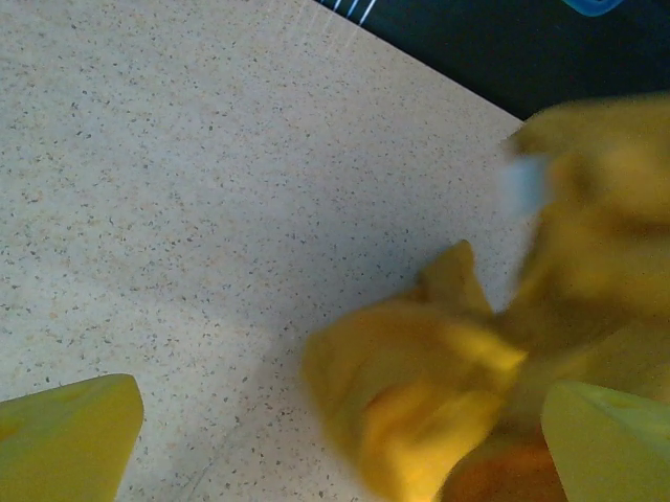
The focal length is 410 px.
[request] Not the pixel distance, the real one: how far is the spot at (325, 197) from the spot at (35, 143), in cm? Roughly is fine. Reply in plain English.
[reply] A straight line from the spot at (325, 197) to the spot at (35, 143) would be 23 cm long.
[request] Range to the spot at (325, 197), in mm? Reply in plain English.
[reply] The z-distance from the camera to the spot at (325, 197) is 385 mm.
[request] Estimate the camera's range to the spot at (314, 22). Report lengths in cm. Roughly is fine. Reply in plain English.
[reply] Looking through the camera, the spot at (314, 22) is about 48 cm away.
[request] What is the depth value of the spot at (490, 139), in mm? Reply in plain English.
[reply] The spot at (490, 139) lies at roughly 543 mm from the camera.
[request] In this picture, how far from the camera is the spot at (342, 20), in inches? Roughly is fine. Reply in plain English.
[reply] Looking through the camera, the spot at (342, 20) is about 20 in away.
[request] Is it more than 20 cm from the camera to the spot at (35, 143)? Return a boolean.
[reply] True
